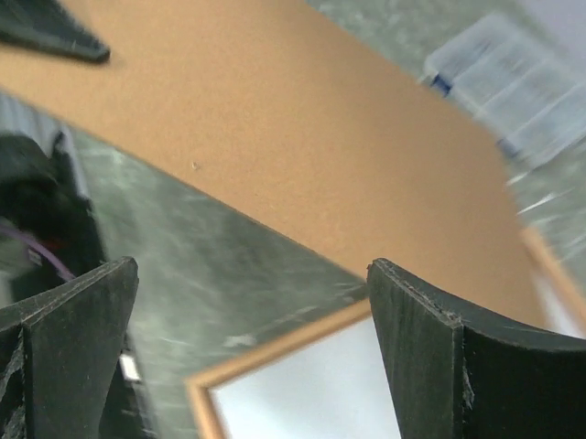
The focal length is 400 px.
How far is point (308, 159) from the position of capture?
9.87 inches

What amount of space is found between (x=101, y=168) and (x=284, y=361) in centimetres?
36.0

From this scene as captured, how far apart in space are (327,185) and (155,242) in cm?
32.4

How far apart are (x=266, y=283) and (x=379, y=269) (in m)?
0.354

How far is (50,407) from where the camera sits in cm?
8.8

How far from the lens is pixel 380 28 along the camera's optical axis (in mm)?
617

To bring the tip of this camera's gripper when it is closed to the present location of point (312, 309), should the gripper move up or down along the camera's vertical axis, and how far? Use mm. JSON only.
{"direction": "down", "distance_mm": 87}

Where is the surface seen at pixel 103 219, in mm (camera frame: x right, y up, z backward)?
(-254, -1, -513)

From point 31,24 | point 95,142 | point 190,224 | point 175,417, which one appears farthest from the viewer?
point 95,142

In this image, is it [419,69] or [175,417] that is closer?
[175,417]

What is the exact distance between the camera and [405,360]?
0.112m

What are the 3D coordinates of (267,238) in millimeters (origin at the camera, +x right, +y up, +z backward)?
(-33, -24, -500)

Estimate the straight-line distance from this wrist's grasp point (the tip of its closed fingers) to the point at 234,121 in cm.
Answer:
11.6

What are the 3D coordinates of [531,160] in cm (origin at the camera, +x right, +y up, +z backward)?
(28.7, 7.1, -49.6)

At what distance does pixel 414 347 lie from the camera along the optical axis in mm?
105

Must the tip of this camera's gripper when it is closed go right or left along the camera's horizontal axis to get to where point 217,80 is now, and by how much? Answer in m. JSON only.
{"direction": "left", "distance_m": 0.031}

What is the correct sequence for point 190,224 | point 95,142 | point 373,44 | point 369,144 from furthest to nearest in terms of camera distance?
point 373,44, point 95,142, point 190,224, point 369,144

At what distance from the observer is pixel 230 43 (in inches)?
10.42

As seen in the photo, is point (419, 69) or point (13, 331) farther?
point (419, 69)

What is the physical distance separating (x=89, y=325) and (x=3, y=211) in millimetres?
382

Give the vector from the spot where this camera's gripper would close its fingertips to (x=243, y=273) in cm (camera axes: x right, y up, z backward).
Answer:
(-4.6, -4.9, -33.5)

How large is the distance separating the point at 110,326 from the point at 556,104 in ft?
1.913

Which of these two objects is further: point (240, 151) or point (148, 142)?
point (240, 151)

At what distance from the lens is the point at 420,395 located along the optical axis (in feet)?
0.332

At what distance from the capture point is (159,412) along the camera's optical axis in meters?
0.430

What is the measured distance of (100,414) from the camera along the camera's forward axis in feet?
0.372

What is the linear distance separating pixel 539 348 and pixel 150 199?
514 mm
